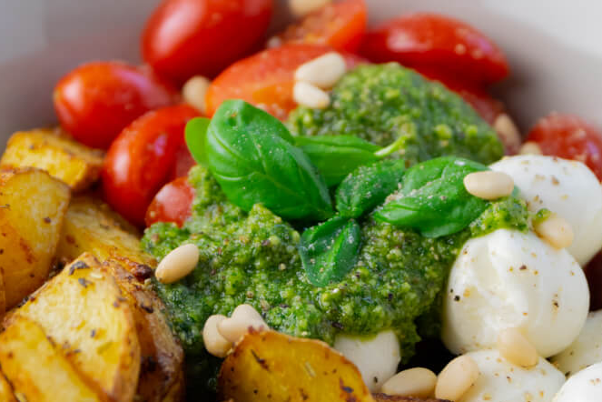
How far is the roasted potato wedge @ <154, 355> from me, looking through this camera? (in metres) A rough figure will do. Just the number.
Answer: 0.33
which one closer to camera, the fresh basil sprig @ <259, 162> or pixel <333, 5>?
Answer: fresh basil sprig @ <259, 162>
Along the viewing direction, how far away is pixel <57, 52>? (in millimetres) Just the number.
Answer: 408
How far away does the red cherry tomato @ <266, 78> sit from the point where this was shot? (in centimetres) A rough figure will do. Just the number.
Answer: 39
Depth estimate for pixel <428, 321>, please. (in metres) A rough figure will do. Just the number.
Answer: 0.36
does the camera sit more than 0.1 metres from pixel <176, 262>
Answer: yes
